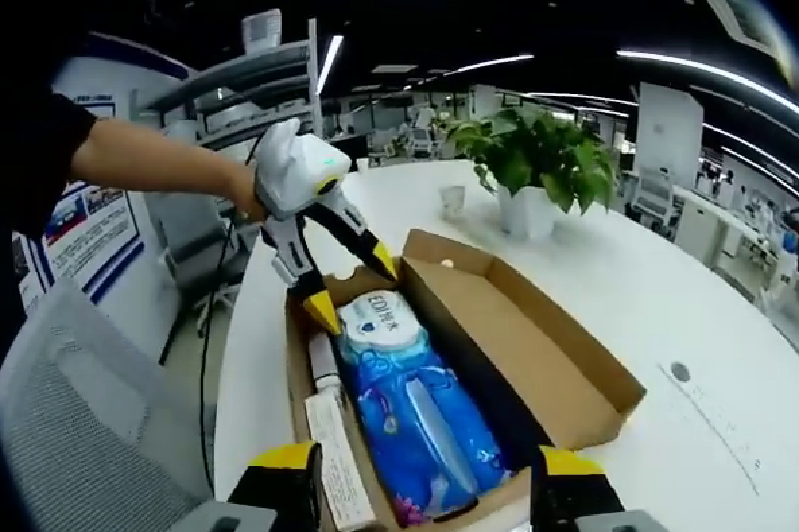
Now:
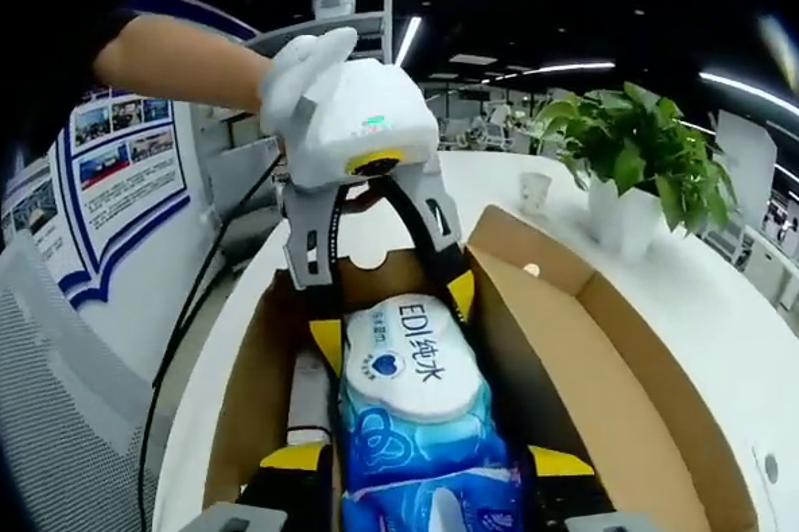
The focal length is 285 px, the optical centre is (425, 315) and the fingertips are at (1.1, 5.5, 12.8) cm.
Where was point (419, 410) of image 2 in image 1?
[391, 343]
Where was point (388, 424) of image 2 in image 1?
[376, 355]
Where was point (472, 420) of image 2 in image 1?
[419, 345]
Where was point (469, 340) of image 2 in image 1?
[412, 309]
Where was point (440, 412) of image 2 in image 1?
[401, 342]
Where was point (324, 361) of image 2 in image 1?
[326, 340]
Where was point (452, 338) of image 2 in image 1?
[402, 309]
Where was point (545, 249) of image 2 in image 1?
[453, 249]
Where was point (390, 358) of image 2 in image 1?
[370, 324]
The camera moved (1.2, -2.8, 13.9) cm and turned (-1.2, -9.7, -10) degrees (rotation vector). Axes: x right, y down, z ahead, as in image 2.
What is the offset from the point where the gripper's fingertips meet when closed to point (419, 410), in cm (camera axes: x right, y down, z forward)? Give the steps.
Same point in image 1: (391, 343)
Lens distortion: small
With the camera's turn undone = (391, 343) rotated by (1.2, 9.7, 10) degrees = (435, 335)
Disparity in y = 335 - 410 = -75 px
Pixels from centre = 335 - 315 = 20 px
Depth = (focal length × move down - pixels from centre × move ahead) / disparity = (285 × (-2.8) - 20 × 13.9) / (-75) = (-798 - 278) / (-75) = -1076 / (-75) = 14.3 cm
Right of the camera ≈ -0.3 cm
Down from the camera ≈ 5.0 cm
Offset = (right, down, depth) - fingertips = (-0.3, 5.0, 14.3) - (1.1, 5.5, 12.8) = (-1.4, -0.5, 1.5) cm
If I closed now, would that point be between the fingertips? no
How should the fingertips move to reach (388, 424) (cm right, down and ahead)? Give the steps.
Same point in image 1: (376, 355)
Lens distortion: too large to triangulate
Depth by eye ≈ 13.5 cm
Right of the camera ≈ -1.8 cm
Down from the camera ≈ 5.5 cm
Offset = (right, down, depth) - fingertips = (-1.8, 5.5, 13.5) - (1.1, 5.5, 12.8) = (-2.9, 0.0, 0.7) cm
If I closed now, would that point be between the fingertips? maybe
